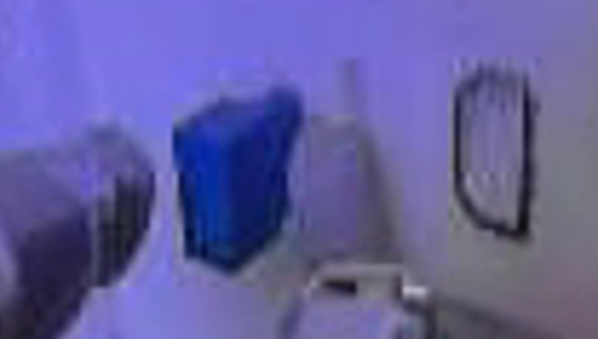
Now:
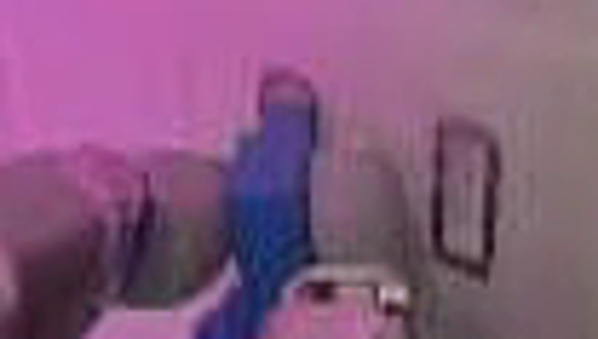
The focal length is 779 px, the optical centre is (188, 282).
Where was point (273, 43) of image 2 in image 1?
[469, 41]
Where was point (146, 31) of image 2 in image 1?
[290, 39]
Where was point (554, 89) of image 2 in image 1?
out of view
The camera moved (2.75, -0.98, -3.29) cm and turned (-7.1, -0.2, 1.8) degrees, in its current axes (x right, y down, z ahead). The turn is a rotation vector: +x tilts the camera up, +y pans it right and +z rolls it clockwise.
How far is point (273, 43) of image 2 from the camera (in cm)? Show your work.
In image 1: (469, 41)
Lens distortion: too large to triangulate
Estimated depth ≈ 14.5 cm
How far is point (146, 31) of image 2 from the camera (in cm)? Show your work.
In image 1: (290, 39)
Lens distortion: too large to triangulate
Estimated depth ≈ 17.1 cm
